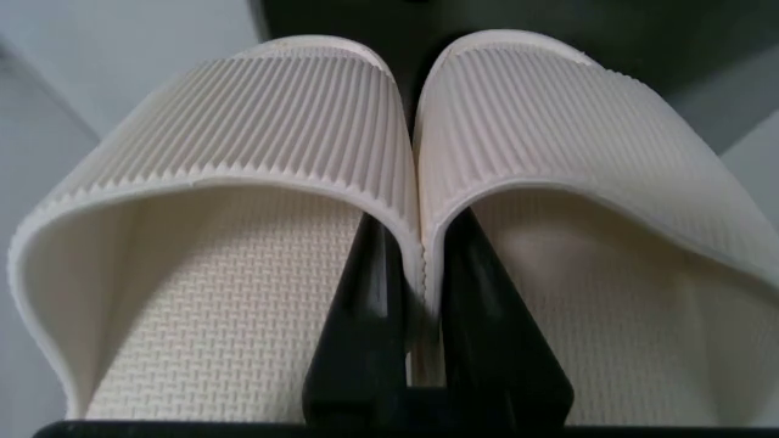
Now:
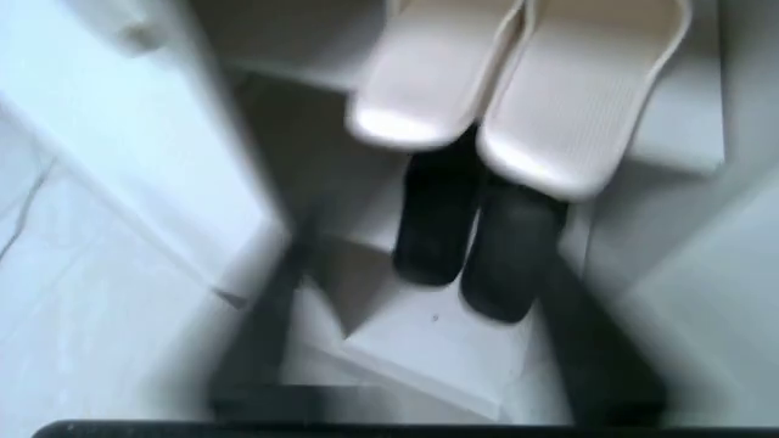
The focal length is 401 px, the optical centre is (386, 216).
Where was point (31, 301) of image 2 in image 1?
out of view
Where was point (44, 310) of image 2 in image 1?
out of view
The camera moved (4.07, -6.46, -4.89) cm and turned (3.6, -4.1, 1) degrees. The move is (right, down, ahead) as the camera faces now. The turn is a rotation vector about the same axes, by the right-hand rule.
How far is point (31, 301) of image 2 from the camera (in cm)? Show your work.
Same point in image 1: out of view, so can't triangulate
Depth ≈ 89.7 cm
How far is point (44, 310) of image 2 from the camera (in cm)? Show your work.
Same point in image 1: out of view, so can't triangulate
Depth ≈ 88.1 cm
